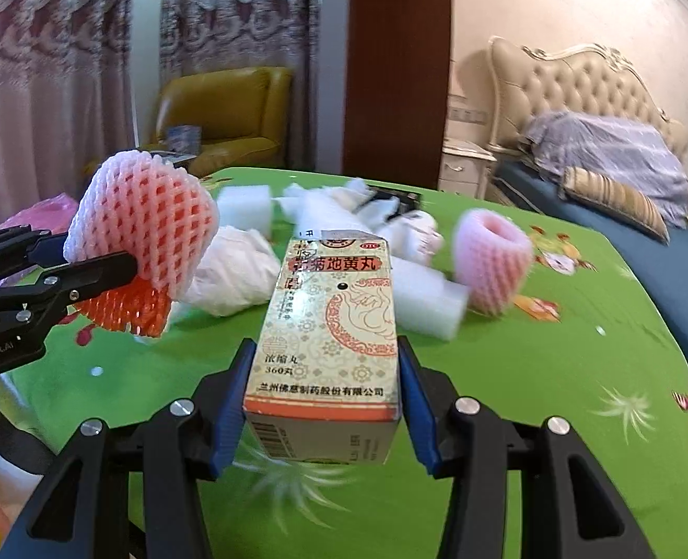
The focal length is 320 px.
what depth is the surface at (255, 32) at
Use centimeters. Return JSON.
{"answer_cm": 145.2}
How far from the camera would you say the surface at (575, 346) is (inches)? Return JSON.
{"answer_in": 9.1}
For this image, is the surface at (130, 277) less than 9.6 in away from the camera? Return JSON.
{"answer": true}
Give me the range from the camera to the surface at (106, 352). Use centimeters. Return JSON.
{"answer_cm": 20.2}
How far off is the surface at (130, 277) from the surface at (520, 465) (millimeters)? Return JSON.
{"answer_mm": 175}
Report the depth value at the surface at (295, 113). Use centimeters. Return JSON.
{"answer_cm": 167.0}
